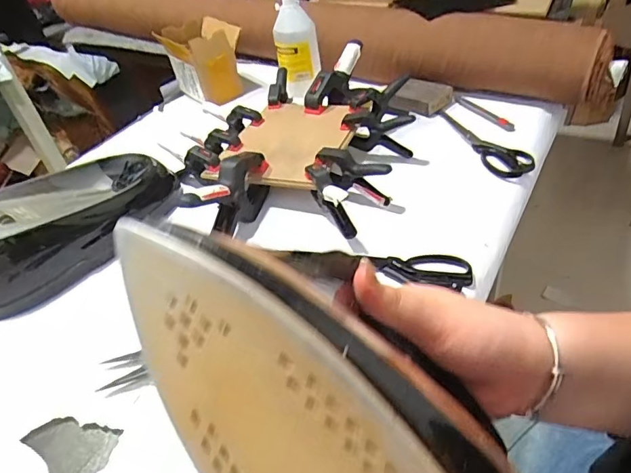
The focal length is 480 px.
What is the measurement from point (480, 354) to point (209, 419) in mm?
155

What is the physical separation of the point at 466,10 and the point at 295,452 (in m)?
0.833

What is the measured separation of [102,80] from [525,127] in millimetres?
2015

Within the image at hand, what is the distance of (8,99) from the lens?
5.373 ft

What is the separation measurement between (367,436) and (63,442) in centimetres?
39.5

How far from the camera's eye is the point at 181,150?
716mm

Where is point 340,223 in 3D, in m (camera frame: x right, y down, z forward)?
(0.032, -0.016, 0.595)

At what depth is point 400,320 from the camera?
26.6 centimetres

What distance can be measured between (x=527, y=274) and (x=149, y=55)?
3.982 ft

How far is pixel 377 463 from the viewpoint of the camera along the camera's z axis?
17.4cm

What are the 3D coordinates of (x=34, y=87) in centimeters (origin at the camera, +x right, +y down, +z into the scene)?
(-102.2, -54.5, 182.2)

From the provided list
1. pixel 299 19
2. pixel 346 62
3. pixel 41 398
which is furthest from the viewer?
pixel 299 19

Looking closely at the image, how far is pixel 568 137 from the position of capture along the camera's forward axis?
1786 millimetres

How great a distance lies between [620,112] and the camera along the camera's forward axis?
183.0cm

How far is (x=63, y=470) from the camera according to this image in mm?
436

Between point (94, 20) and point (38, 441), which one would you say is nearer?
point (38, 441)

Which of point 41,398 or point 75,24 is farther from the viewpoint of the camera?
point 75,24

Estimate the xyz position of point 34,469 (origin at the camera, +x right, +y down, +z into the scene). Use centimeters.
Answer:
(-24.5, 20.4, 43.7)

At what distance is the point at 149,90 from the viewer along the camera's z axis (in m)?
1.500

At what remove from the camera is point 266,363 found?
18.5 centimetres

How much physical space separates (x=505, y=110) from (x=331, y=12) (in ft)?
1.256

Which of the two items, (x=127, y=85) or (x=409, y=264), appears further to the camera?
(x=127, y=85)

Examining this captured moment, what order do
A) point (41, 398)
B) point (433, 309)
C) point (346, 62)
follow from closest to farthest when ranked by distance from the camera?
point (433, 309) < point (41, 398) < point (346, 62)
